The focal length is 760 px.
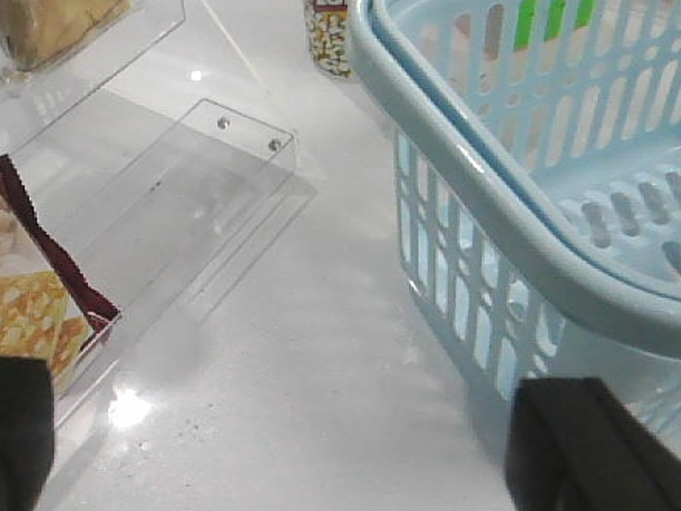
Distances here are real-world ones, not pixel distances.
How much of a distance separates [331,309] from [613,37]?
22.3 centimetres

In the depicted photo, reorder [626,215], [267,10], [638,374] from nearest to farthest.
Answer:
[638,374], [626,215], [267,10]

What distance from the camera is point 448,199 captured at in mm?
341

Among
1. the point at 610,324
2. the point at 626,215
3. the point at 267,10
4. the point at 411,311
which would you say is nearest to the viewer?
the point at 610,324

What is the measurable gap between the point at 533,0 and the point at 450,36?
0.050 metres

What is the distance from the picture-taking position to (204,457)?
390mm

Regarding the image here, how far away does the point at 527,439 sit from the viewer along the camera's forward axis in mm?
103

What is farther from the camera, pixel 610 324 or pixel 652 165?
pixel 652 165

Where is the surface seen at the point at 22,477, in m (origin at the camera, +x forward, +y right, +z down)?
(0.092, -0.039, 0.027)

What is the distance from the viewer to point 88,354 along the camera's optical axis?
1.342ft

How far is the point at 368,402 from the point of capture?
0.410 m

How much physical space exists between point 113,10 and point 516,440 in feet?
1.315

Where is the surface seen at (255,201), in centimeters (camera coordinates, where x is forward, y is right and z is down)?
(50.6, -5.7, -3.6)

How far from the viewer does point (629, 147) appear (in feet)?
1.686

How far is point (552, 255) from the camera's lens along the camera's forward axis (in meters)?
0.240

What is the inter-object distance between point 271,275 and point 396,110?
7.55 inches

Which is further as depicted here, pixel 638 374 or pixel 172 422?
pixel 172 422

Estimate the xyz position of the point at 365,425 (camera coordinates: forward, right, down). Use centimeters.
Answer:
(40.1, 1.3, 8.9)

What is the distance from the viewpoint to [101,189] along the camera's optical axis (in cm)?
51.5

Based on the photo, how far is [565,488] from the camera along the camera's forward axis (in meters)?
0.091

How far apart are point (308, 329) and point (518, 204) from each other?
0.693 ft

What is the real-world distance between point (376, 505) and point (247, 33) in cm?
41.3

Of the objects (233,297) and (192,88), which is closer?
(233,297)
